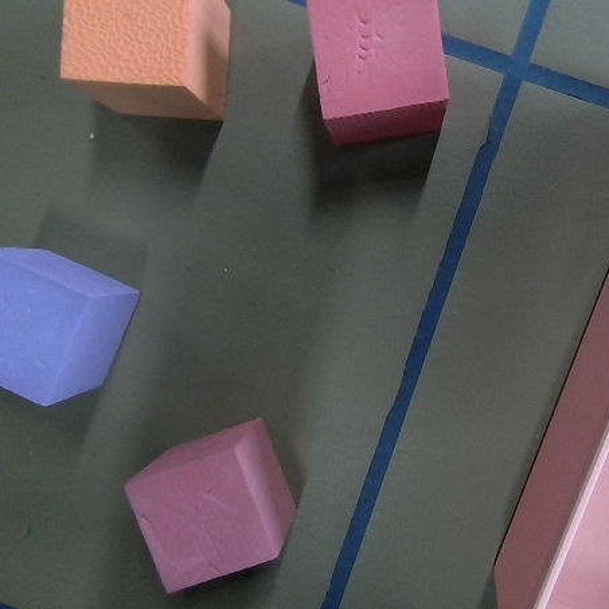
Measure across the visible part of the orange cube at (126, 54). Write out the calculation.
Physical size ≈ 8.1 cm
Edges: (62, 51), (227, 60)
Size in pixels = sqrt((227 - 62)^2 + (60 - 51)^2) = 165 px
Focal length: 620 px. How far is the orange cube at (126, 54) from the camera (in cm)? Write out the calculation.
Depth = focal length * physical size / size in pixels = 620 * 8.1 / 165 = 30.4 cm
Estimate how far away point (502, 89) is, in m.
0.34
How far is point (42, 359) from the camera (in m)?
0.30
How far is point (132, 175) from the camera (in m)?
0.35
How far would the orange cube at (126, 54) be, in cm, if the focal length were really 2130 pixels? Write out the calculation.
Depth = focal length * physical size / size in pixels = 2130 * 8.1 / 165 = 104.6 cm
